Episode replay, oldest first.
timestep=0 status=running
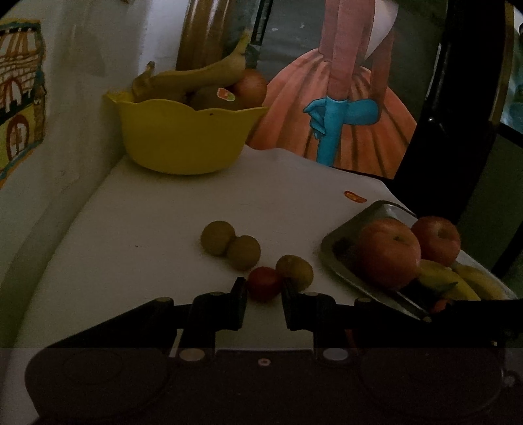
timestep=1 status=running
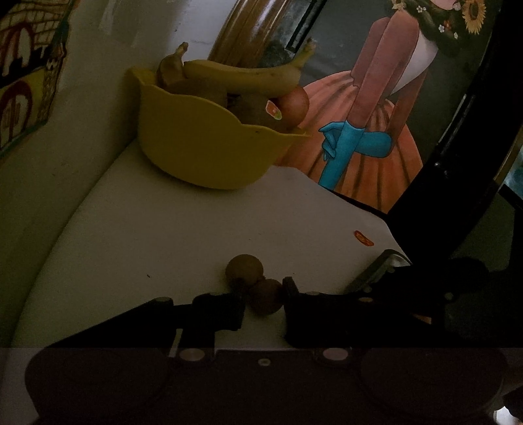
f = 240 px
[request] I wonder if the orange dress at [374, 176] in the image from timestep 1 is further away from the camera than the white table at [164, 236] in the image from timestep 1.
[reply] yes
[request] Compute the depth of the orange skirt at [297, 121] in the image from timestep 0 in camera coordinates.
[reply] ~65.8 cm
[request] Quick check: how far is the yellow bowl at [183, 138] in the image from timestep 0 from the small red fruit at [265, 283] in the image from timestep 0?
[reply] ~17.7 cm
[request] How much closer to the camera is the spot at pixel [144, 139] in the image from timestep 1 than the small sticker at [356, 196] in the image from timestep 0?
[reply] 15.7 cm
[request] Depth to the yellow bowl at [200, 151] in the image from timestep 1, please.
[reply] ~21.1 cm
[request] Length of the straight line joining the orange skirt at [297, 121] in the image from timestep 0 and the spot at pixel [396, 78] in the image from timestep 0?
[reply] ~38.4 cm
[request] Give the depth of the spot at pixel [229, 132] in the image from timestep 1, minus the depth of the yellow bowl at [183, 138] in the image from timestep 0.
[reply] -4.3 cm
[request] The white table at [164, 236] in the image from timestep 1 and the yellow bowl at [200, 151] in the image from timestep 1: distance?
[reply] ~8.3 cm
